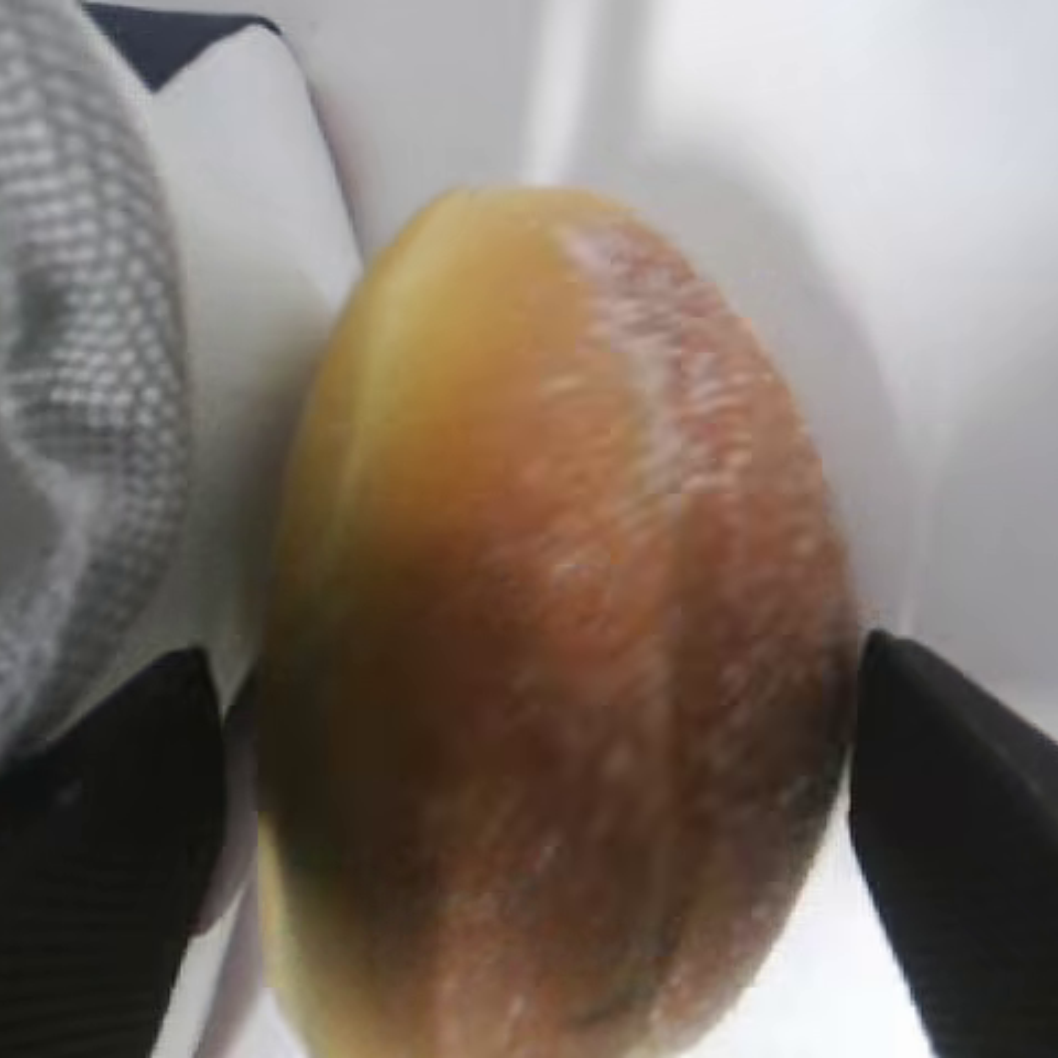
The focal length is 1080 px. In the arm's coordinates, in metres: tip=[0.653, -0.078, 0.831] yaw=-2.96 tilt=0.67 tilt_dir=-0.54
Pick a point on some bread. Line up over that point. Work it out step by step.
Bread: pixel (563, 662)
Going straight down, the gripper lands at: (534, 715)
Gap right in the picture ≈ 0.014 m
Gap up in the picture ≈ 0.010 m
Picture right, in the arm's axes = (cos(yaw), sin(yaw)) = (cos(-2.96), sin(-2.96)) = (-0.984, -0.181)
Picture up, in the arm's axes = (-sin(yaw), cos(yaw)) = (0.181, -0.984)
Move = gap right × picture right + gap up × picture up = 0.014 × (-0.984, -0.181) + 0.010 × (0.181, -0.984) = (-0.012, -0.012) m
New position = tip + move = (0.653, -0.078) + (-0.012, -0.012) = (0.641, -0.090) m
Length of the move = √((-0.012)² + (-0.012)²) = 0.017 m
Lined up before the move (within 0.02 m)? 0.017 < 0.02, so yes
